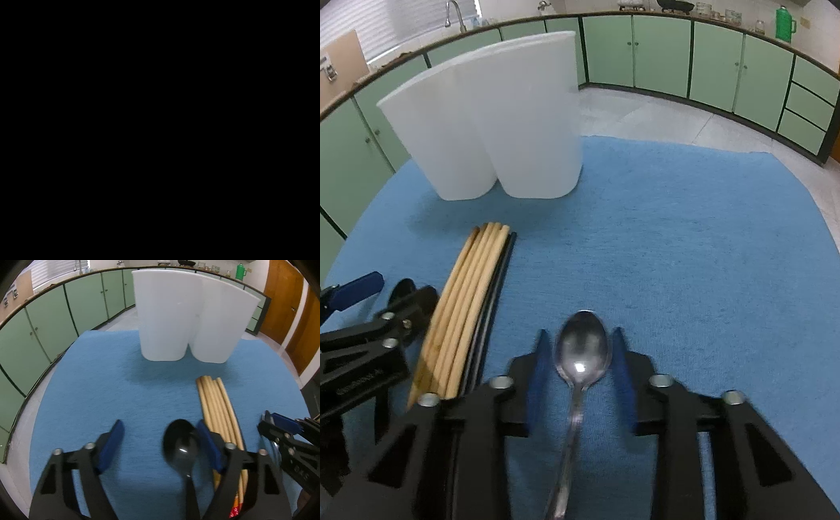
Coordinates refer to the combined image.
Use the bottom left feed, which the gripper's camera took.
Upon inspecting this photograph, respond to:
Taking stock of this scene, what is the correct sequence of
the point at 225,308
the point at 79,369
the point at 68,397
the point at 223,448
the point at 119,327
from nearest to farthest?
the point at 223,448 < the point at 225,308 < the point at 68,397 < the point at 79,369 < the point at 119,327

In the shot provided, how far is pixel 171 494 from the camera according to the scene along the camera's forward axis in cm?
8.5

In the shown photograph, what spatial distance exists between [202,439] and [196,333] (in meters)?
0.127

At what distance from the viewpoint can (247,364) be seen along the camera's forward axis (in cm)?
19.0

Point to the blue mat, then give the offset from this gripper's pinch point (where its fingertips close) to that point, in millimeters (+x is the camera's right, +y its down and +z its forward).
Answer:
[99,379], offset (-85, -50, 26)

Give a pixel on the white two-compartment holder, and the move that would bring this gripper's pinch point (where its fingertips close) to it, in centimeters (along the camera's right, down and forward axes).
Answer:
[187, 319], offset (3.0, -11.3, -1.3)

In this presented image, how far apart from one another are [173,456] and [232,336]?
15.7 centimetres

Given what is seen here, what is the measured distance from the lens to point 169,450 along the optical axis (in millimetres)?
101

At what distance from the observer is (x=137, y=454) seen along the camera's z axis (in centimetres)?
10.7

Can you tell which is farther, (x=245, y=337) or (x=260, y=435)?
(x=245, y=337)

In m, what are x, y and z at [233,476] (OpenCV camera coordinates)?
(0.040, 0.047, 0.047)

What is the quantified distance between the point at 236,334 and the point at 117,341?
0.657 ft

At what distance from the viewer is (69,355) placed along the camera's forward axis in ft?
0.626

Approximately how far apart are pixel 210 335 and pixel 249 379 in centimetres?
10.4

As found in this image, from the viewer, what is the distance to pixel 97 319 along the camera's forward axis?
1.163 m

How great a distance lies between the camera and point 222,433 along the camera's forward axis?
0.372ft

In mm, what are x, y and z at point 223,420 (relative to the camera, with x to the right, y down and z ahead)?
(71, 33, 123)

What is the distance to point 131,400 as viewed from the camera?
0.141 metres

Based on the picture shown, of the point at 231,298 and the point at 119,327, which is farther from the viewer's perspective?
the point at 119,327

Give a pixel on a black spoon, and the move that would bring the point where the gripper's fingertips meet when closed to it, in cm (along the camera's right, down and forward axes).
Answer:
(181,446), offset (1.8, 1.4, -3.0)
